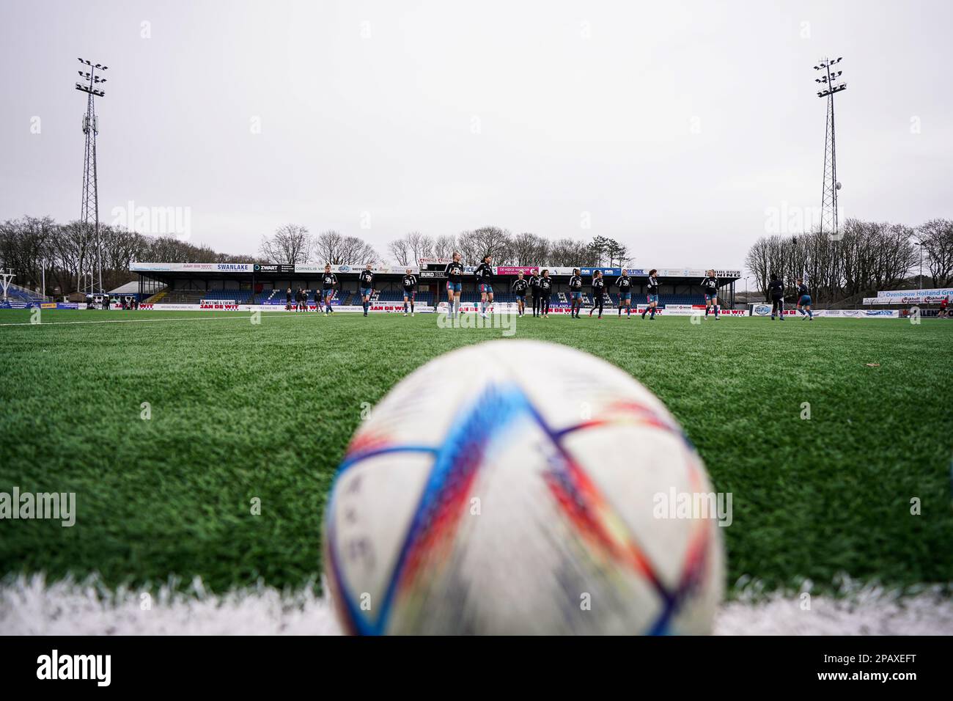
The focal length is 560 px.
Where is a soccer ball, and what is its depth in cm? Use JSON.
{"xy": [521, 503], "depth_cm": 31.0}
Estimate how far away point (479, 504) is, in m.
0.310
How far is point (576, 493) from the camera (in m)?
0.311
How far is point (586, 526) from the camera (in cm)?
31.0
